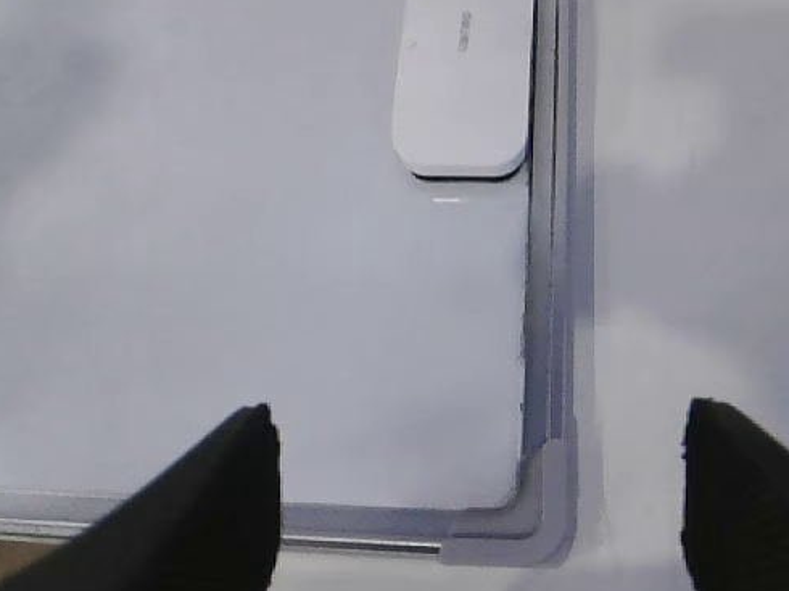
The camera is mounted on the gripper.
how far to the eraser @ (467, 58) from the fingertips
Options: 135 mm | 281 mm | 1226 mm | 587 mm
-> 281 mm
